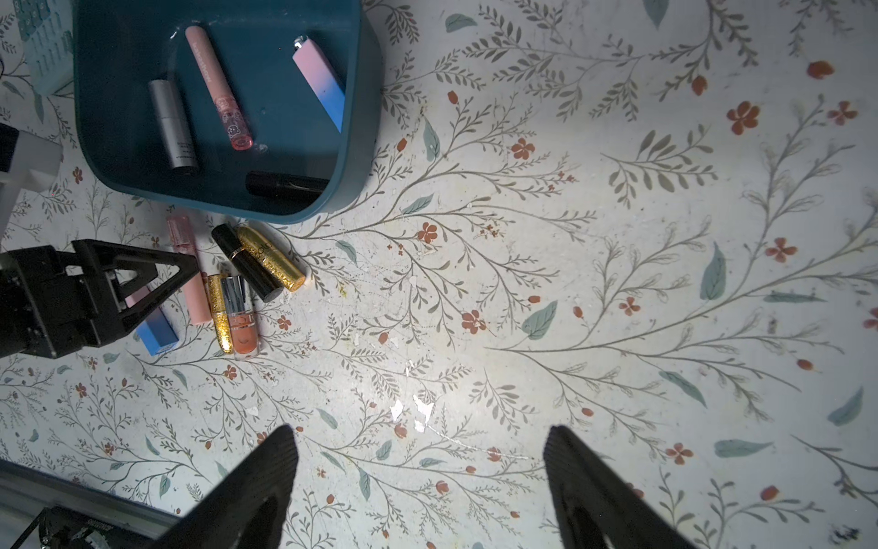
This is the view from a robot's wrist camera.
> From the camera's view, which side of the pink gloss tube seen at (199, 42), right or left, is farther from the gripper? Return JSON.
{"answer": "left"}
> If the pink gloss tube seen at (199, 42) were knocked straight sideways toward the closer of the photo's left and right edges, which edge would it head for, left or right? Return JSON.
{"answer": "left"}
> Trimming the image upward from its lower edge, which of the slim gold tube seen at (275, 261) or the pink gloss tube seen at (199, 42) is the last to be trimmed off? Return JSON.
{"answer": "the pink gloss tube"}
